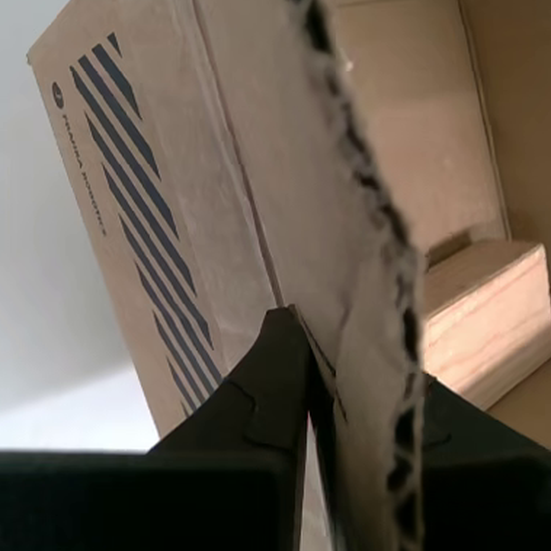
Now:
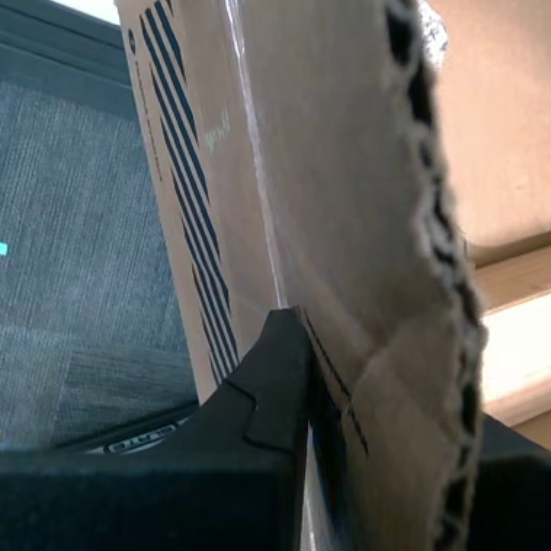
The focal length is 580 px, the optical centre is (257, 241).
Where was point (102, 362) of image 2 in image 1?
hidden
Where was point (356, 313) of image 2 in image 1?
moved
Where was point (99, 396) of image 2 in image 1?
hidden
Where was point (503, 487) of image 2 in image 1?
on the gripper
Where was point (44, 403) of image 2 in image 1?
hidden
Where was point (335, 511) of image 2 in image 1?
on the gripper
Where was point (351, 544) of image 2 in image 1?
on the gripper
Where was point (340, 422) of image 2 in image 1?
on the gripper
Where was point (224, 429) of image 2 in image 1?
on the gripper
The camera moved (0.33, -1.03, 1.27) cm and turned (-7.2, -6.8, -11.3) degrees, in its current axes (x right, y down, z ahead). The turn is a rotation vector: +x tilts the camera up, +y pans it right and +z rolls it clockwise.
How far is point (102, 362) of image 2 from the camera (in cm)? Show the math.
Match in image 1: hidden, so can't triangulate
Estimated depth ~ 98.8 cm
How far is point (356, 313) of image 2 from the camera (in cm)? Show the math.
Match in image 1: it moved, so can't triangulate
Estimated depth ~ 7.5 cm
